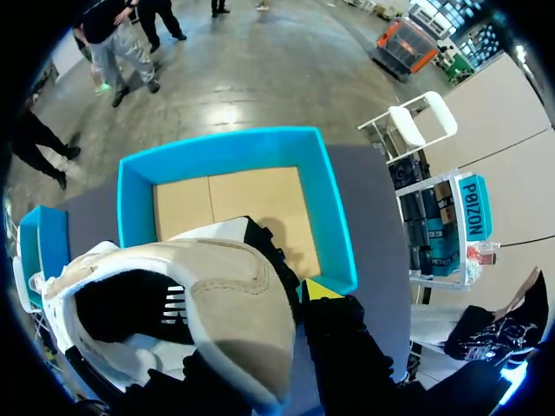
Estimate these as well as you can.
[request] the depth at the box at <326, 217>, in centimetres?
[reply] 34.1
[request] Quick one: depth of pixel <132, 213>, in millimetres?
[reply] 237
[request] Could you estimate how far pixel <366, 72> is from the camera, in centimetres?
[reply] 189.8
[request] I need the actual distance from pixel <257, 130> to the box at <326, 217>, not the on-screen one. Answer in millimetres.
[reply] 201
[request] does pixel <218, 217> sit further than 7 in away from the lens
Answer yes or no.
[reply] yes
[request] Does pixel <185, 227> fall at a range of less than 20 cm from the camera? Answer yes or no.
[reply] no
